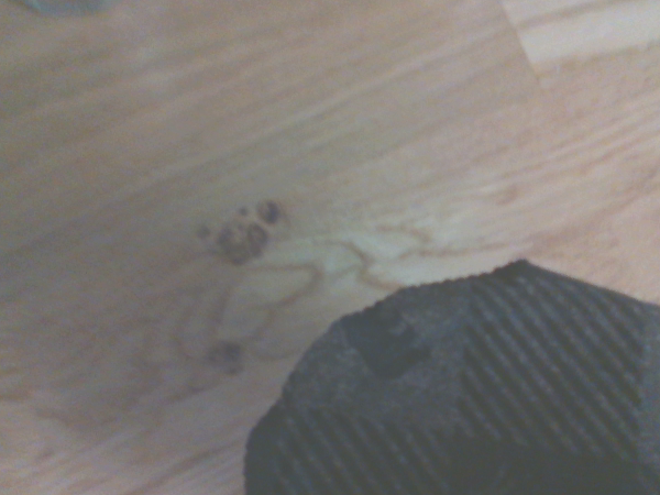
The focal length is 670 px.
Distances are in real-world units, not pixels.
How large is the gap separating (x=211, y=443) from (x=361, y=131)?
0.345 feet

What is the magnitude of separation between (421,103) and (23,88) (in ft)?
0.410

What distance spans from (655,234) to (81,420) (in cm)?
18.3

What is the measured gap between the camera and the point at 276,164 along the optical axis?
8.21 inches

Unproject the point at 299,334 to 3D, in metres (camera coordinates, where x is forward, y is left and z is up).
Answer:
(0.201, 0.009, -0.026)

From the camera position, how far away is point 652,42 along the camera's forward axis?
0.220 metres

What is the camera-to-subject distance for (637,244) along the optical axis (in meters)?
0.210

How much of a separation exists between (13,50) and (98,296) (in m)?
0.083

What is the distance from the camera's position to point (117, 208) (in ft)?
0.673

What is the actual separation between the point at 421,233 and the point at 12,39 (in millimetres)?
143

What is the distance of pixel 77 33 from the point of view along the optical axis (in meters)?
0.212

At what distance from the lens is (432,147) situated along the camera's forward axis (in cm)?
21.1

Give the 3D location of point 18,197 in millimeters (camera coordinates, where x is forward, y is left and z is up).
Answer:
(205, 95, 15)

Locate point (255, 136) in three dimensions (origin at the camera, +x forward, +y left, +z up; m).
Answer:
(0.209, 0.023, 0.035)

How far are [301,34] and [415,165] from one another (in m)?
0.056

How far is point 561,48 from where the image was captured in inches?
8.55

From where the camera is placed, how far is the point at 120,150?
0.680 ft

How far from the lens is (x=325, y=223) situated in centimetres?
20.6
